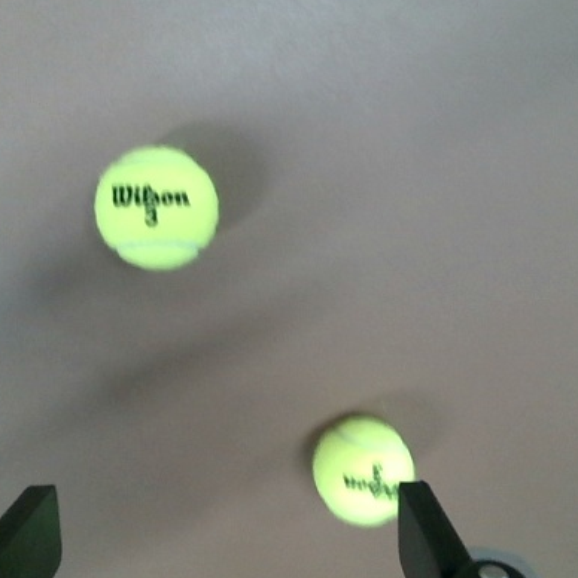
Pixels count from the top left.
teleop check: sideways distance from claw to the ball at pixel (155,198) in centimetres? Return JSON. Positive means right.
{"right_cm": -4.6}
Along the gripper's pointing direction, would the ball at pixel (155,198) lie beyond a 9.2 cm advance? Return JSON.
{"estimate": true}
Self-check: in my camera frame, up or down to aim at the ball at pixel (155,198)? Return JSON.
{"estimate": "up"}
